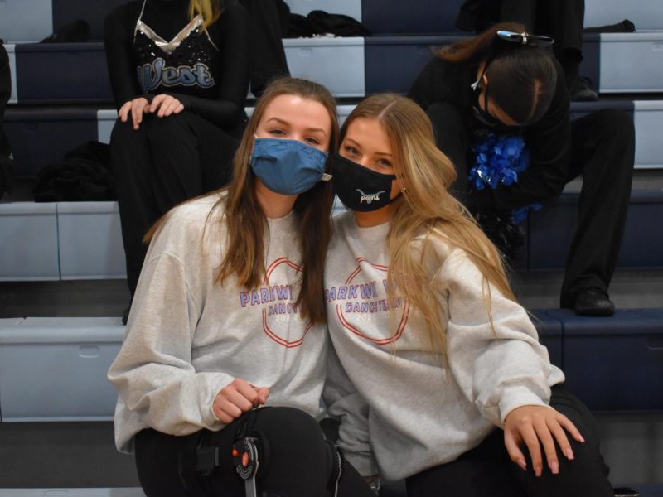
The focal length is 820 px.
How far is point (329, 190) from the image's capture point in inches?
61.4

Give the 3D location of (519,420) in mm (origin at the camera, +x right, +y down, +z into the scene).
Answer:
(282, 259, 1234)

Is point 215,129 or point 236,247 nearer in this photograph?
point 236,247

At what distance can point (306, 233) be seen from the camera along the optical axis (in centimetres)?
153

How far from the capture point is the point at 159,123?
6.61 ft

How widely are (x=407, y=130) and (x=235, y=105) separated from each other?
0.84m

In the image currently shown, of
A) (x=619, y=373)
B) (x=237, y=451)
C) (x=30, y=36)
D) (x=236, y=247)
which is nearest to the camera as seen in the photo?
(x=237, y=451)

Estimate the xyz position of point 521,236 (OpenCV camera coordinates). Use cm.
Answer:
(51, -3, 221)

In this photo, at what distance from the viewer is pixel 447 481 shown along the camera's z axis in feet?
4.58

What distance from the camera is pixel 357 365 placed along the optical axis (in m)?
1.48

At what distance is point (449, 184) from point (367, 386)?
0.42 metres

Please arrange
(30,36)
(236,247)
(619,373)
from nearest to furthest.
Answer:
(236,247) → (619,373) → (30,36)

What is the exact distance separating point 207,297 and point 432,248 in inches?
16.1

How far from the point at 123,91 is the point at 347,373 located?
1162mm

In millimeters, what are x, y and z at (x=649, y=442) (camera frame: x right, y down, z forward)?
(778, 476, 2009)

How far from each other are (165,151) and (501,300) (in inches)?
37.7

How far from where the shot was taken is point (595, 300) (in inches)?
78.5

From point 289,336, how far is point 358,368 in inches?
5.4

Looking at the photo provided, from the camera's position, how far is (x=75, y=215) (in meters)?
2.21

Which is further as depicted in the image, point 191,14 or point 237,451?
point 191,14

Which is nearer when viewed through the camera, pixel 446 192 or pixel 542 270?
pixel 446 192

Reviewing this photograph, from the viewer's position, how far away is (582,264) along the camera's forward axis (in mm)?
2052

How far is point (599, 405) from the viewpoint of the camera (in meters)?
1.94
